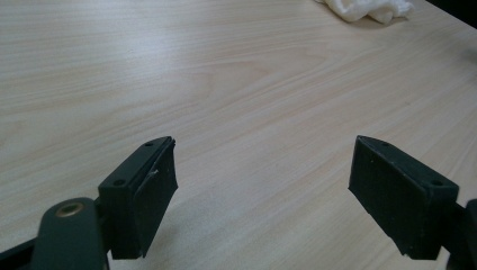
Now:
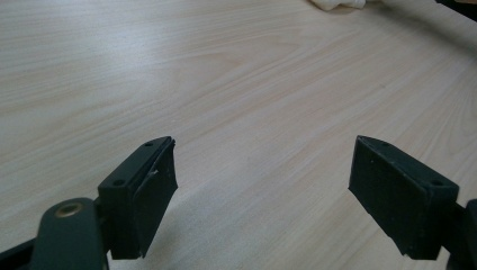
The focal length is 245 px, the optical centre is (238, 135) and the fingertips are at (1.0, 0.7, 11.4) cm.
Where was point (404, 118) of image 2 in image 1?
[430, 136]
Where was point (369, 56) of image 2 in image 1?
[395, 72]
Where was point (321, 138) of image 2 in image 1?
[346, 151]
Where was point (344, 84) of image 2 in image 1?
[370, 99]
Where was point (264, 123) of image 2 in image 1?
[292, 132]
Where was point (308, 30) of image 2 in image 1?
[336, 44]
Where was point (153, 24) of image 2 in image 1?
[188, 30]
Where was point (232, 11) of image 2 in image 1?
[262, 22]
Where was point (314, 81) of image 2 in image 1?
[340, 94]
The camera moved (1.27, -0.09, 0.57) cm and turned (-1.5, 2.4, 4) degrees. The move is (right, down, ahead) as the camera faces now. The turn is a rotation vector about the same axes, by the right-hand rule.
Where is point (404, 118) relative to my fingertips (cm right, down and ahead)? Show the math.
Same point in image 1: (430, 136)
Lens distortion: small
Without the rotation = (430, 136) rotated by (1.5, -2.4, -4) degrees = (414, 117)
Disparity in x = 414 - 404 = 10 px
Pixels from centre = 414 - 238 = 176 px
Depth = (focal length · move right - pixels from centre · move ahead) / disparity = (245 · 1.27 - 176 · 0.57) / 10 = (311.15 - 100.32) / 10 = 210.83 / 10 = 21.1 cm
Right of the camera = (x - centre x) · depth / focal length = (404 - 238) · 21.1 / 245 = 14.3 cm
Down from the camera = (y - centre y) · depth / focal length = (118 - 135) · 21.1 / 245 = -1.5 cm
Offset = (right, down, depth) - fingertips = (14.3, -1.5, 21.1) - (1.0, 0.7, 11.4) = (13.3, -2.2, 9.7) cm
Would closing now pinch that exact spot? no
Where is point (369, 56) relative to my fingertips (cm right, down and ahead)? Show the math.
Same point in image 1: (395, 72)
Lens distortion: small
Without the rotation = (395, 72) rotated by (1.5, -2.4, -4) degrees = (377, 56)
Disparity in x = 377 - 369 = 8 px, too small to triangulate
Depth by eye ≈ 27.7 cm
Right of the camera = (x - centre x) · depth / focal length = (369 - 238) · 27.7 / 245 = 14.8 cm
Down from the camera = (y - centre y) · depth / focal length = (56 - 135) · 27.7 / 245 = -8.9 cm
Offset = (right, down, depth) - fingertips = (14.8, -8.9, 27.7) - (1.0, 0.7, 11.4) = (13.8, -9.6, 16.3) cm
Would closing now pinch that exact spot? no
